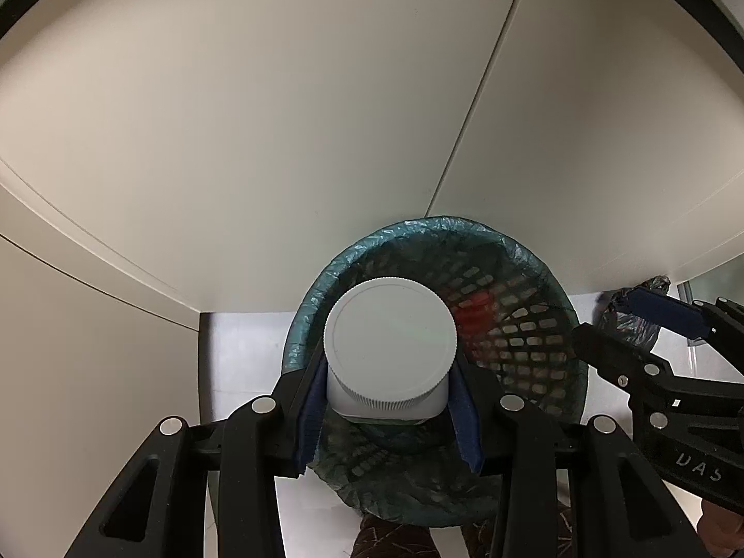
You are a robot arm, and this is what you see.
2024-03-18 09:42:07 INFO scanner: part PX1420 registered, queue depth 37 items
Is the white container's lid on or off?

The lid is on.

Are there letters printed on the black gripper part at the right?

Yes, the letters "DAS" are printed on it.

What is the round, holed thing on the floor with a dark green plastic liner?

A trash bin

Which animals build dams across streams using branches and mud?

Beavers build dams from branches and mud.

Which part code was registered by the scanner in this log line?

PX1420

Not the length, the width: how wide is the white lidded jar at (390, 344) (m)?

0.034 m

